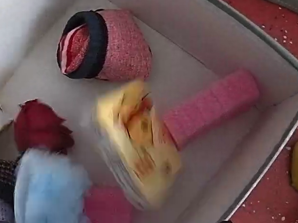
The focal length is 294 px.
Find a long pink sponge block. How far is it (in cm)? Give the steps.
Position in the image: (211, 107)
Edges: (203, 89), (221, 122)
Apparent span = √((221 − 203)² + (122 − 89)²) = 38 px
True span ≈ 2.6 cm
Distance from the camera = focal length × true span / apparent span = 294 × 2.6 / 38 = 20.1 cm
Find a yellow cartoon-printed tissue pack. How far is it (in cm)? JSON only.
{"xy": [138, 145], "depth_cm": 18.7}
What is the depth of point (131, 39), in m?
0.21
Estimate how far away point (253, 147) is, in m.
0.18
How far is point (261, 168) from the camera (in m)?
0.13
